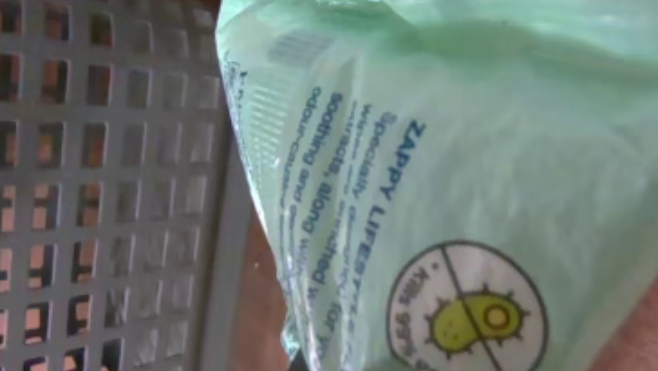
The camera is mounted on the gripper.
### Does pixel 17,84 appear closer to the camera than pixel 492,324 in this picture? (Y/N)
N

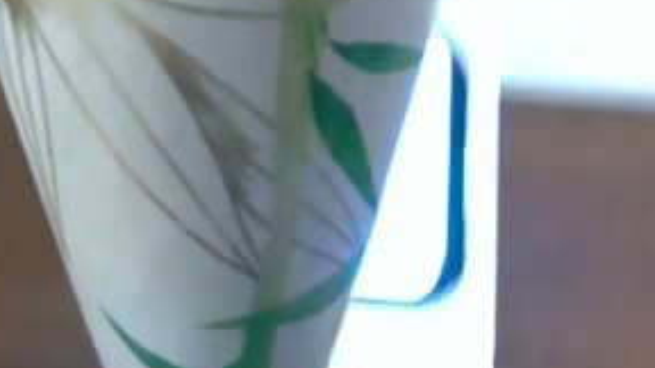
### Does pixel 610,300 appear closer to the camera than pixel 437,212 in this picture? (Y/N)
N

